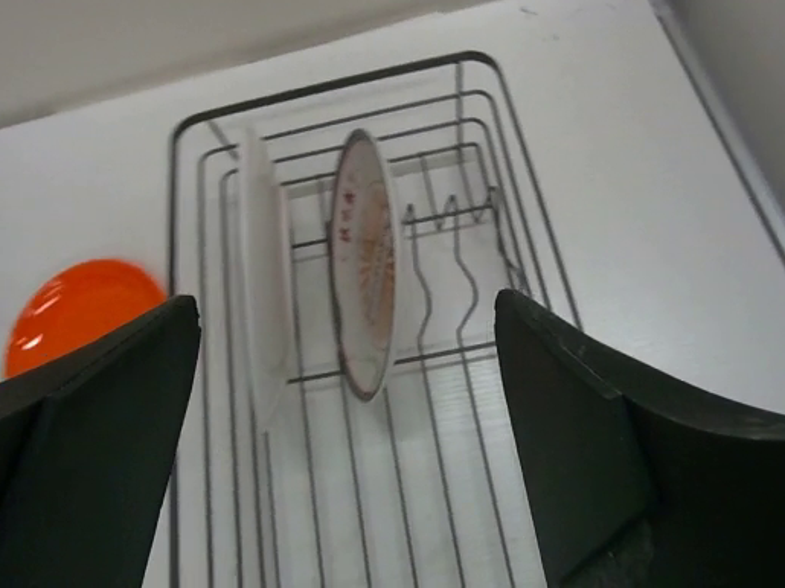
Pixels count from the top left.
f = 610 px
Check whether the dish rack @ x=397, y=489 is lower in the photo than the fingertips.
Yes.

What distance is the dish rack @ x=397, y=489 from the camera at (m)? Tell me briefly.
The dish rack sits 0.423 meters from the camera.

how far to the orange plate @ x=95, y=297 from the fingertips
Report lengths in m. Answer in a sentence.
The gap between the jaw tips and the orange plate is about 0.446 meters.

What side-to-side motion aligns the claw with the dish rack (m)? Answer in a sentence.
The left/right gap between the gripper fingers and the dish rack measures 0.026 meters right.

